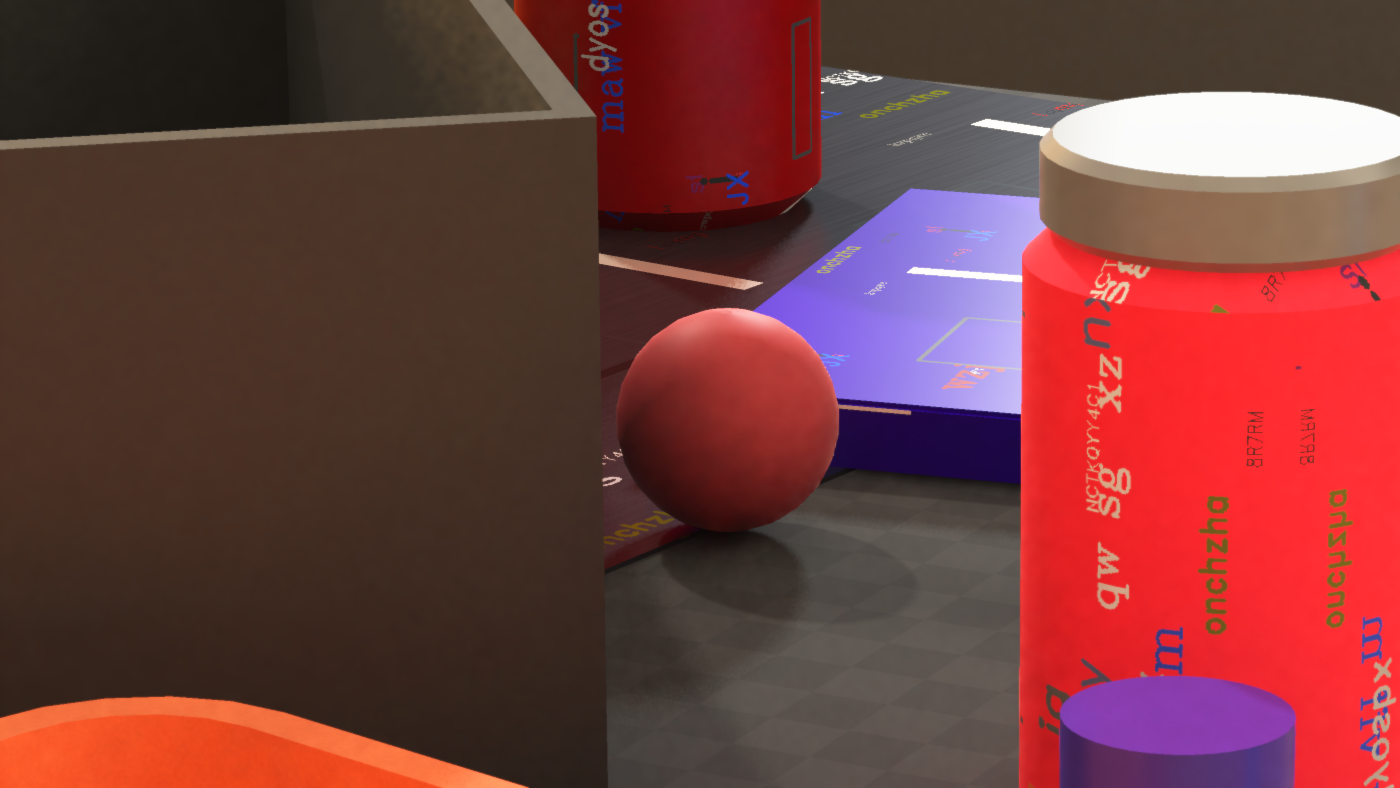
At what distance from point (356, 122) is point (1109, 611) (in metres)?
0.140

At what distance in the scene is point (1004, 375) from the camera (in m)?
1.073

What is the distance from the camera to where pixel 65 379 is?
82.8 centimetres

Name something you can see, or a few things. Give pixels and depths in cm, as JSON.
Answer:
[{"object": "ball", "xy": [727, 420], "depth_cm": 99.7}]

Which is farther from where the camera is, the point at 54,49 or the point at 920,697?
the point at 54,49

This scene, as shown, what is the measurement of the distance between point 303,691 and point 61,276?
0.260 ft

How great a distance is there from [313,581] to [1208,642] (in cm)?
14.3

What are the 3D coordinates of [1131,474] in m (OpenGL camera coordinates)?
(0.066, -0.012, -0.809)

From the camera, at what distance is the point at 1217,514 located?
806 mm

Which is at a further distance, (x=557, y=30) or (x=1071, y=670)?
(x=557, y=30)

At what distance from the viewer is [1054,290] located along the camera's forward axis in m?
0.814

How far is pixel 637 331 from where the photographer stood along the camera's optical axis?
116.2cm

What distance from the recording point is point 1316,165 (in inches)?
31.57

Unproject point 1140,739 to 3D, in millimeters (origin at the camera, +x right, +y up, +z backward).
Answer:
(63, -49, -754)

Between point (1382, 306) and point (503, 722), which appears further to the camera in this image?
point (503, 722)

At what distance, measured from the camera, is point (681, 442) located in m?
1.000

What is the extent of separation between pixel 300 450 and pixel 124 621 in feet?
0.128

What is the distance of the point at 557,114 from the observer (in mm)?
835
